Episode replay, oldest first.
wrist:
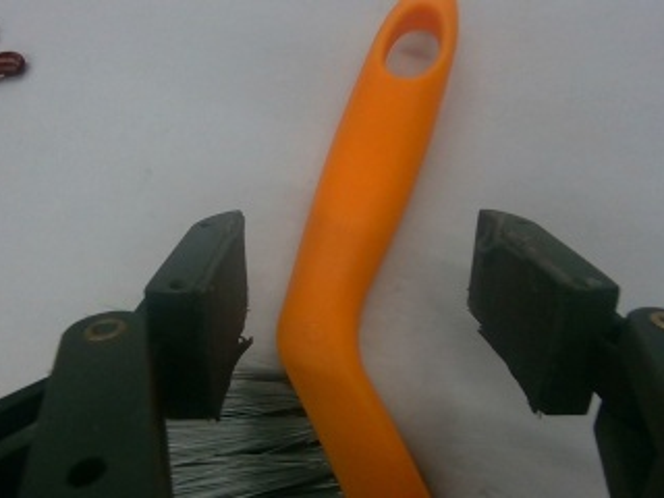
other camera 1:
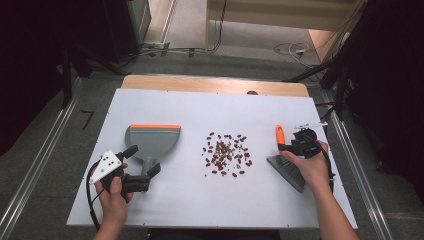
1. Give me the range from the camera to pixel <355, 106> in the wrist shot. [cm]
Around 12.2 centimetres
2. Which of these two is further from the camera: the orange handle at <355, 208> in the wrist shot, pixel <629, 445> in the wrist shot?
The orange handle at <355, 208> in the wrist shot
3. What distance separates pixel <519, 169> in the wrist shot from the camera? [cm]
Around 12.9 centimetres
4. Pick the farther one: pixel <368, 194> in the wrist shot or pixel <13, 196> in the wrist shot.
Pixel <13, 196> in the wrist shot
